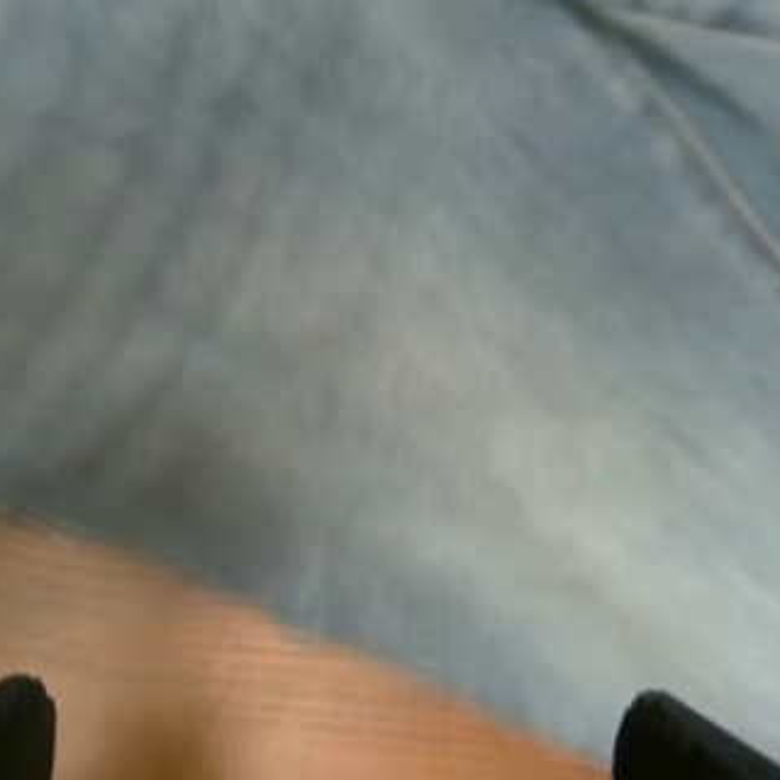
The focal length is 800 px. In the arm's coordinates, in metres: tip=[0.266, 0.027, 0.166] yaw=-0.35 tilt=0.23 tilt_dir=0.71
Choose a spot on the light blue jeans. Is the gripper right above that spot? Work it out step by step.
Light blue jeans: at (352, 296)
Where the gripper would land: (278, 410)
Offset right in the image ~ 0.024 m
Offset up in the image ~ 0.037 m
Image right, in the arm's axes = (cos(yaw), sin(yaw)) = (cos(-0.35), sin(-0.35)) = (0.939, -0.343)
Image up, in the arm's axes = (-sin(yaw), cos(yaw)) = (0.343, 0.939)
Move = offset right * image right + offset up * image up = 0.024 * (0.939, -0.343) + 0.037 * (0.343, 0.939) = (0.035, 0.027) m
Goal = tip + move = (0.266, 0.027) + (0.035, 0.027) = (0.301, 0.054) m
Distance to move = sqrt(0.035**2 + 0.027**2) = 0.044 m
Lined up (within 0.02 m)? 0.044 >= 0.02, so no
